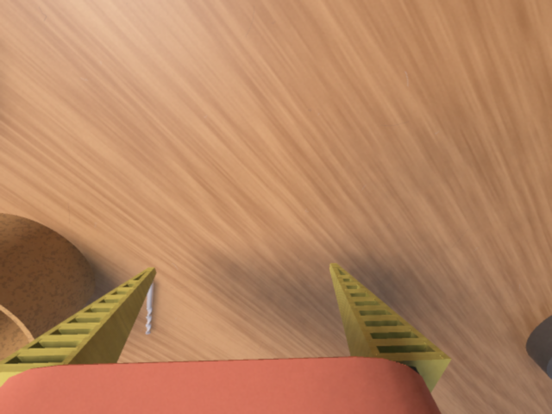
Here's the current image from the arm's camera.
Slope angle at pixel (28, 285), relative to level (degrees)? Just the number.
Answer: 88
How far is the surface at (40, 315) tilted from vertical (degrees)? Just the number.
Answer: 1
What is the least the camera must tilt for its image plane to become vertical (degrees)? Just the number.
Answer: 63
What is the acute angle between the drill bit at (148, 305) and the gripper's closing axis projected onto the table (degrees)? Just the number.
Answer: 73
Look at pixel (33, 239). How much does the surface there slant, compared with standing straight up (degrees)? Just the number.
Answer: 2
